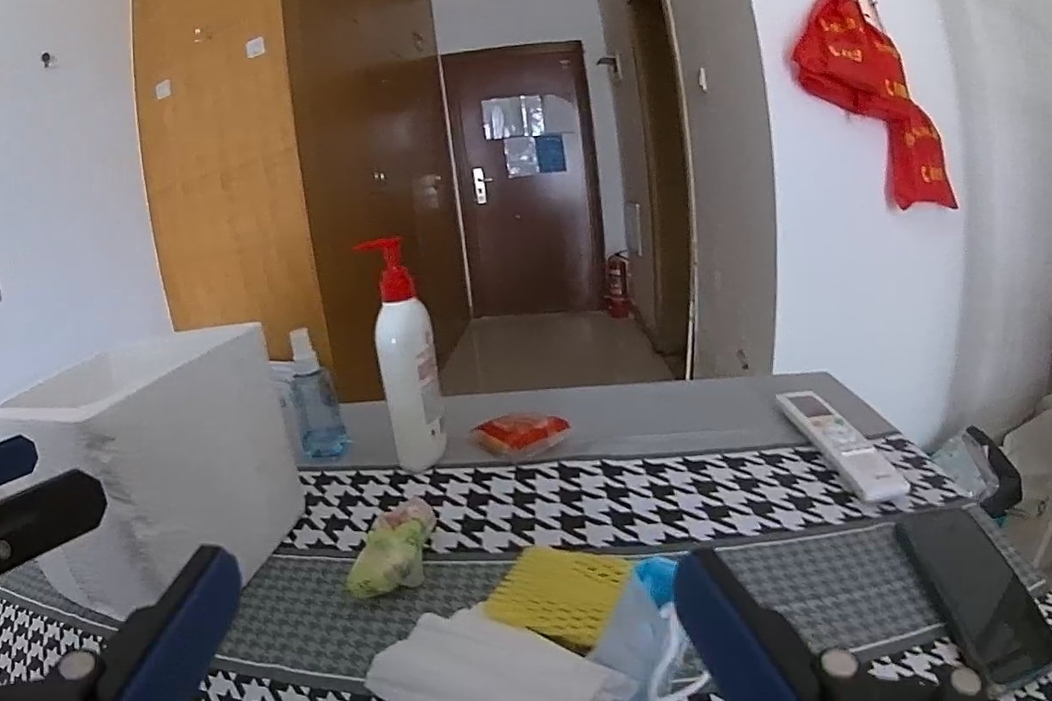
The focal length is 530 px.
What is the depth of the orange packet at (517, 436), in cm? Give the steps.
Physical size ≈ 8.8 cm
Edges: (471, 436), (565, 436)
Apparent size = 565 - 471 = 94 px
Distance = focal length * physical size / apparent size = 530 * 8.8 / 94 = 49.6 cm
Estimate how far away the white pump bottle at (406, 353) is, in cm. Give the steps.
Physical size ≈ 20.0 cm
Edges: (385, 238), (428, 468)
Apparent size = sqrt((428 - 385)^2 + (468 - 238)^2) = 234 px
Distance = focal length * physical size / apparent size = 530 * 20.0 / 234 = 45.3 cm
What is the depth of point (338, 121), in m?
1.623
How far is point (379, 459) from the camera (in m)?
0.499
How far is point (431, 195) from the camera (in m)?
2.943
